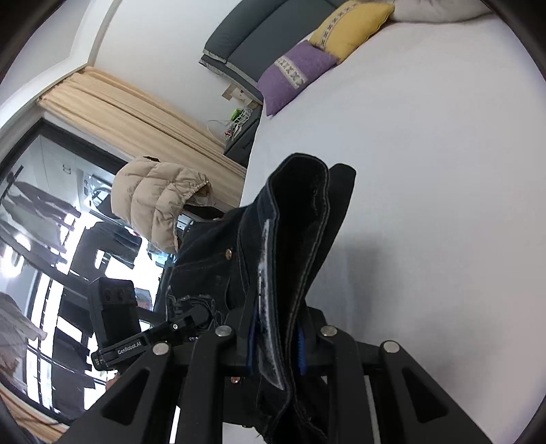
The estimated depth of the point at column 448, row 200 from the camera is 0.169 m.
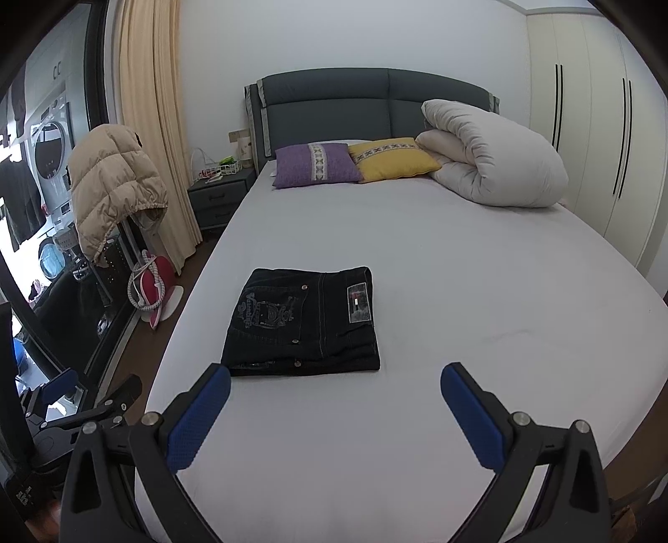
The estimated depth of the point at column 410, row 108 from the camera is 1.582 m.
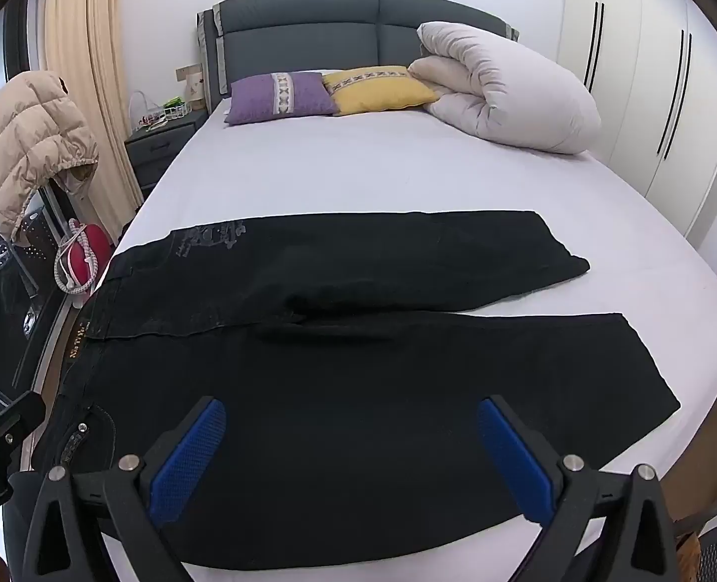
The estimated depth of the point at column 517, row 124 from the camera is 0.812 m.
